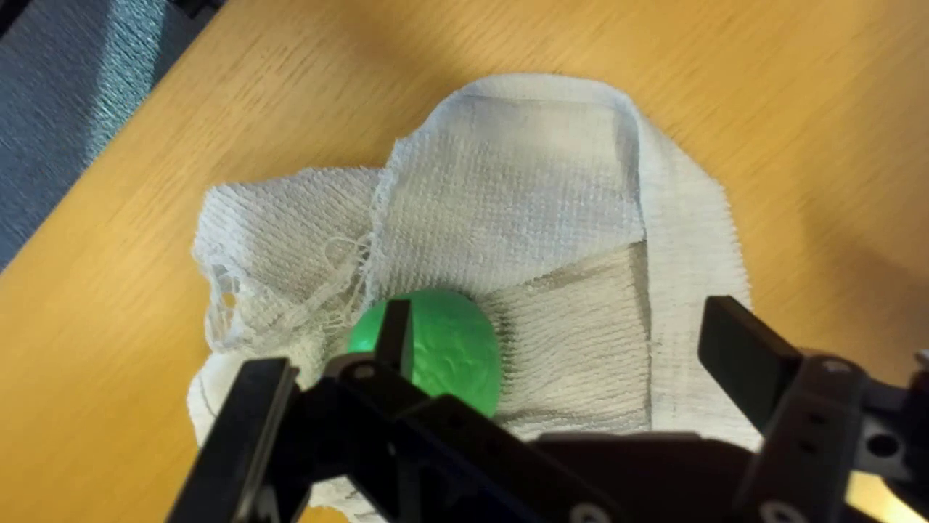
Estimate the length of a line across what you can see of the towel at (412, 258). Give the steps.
True span ~ 29.8 cm
Opposite edges: (194, 257), (741, 261)
Apparent span = sqrt((741 - 194)**2 + (261 - 257)**2) = 547 px
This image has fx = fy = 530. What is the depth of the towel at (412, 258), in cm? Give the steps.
Depth = focal length * true span / apparent span = 530 * 29.8 / 547 = 28.9 cm
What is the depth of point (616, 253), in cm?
29.7
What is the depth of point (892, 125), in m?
0.28
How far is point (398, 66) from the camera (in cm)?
29.7
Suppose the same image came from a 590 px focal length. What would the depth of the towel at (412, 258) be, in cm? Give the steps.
Depth = focal length * true span / apparent span = 590 * 29.8 / 547 = 32.1 cm
